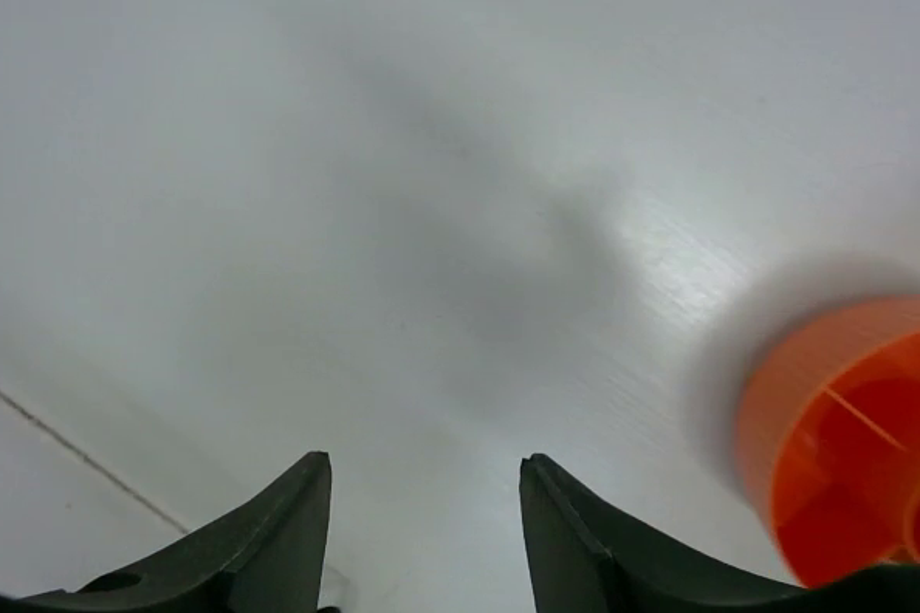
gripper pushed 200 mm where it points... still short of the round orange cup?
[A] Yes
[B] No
B
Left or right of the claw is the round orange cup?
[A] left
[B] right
B
